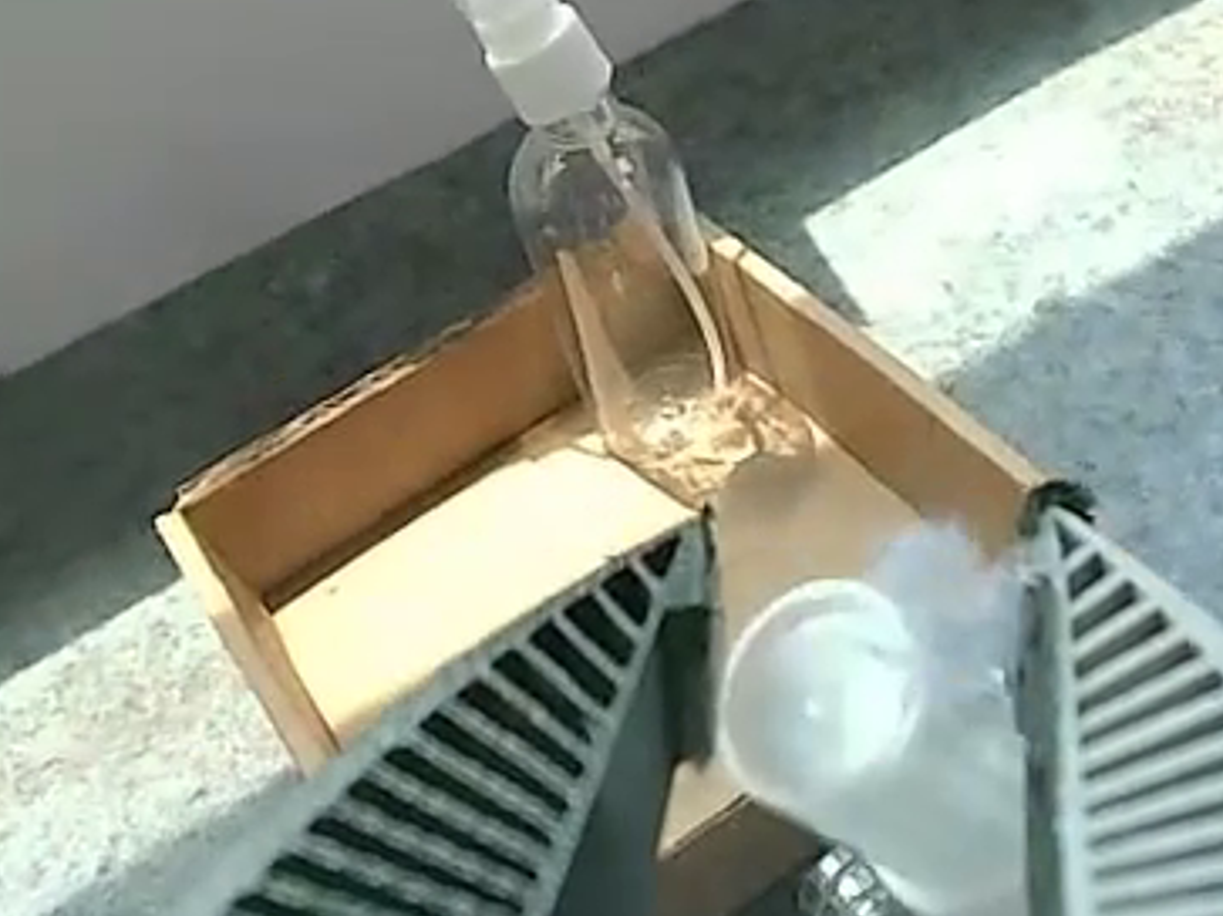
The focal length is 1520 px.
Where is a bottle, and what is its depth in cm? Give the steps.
Position in the image: (604, 210)
Endpoints: (520, 236), (683, 171)
Size in the image = sqrt((683 - 520)**2 + (236 - 171)**2) = 175 px
Real size ~ 4.1 cm
Depth = focal length * real size / size in the image = 1520 * 4.1 / 175 = 35.6 cm
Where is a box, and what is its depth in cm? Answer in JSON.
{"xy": [439, 496], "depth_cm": 39.7}
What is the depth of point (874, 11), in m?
0.529
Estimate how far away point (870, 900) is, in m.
0.282
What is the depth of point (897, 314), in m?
0.420
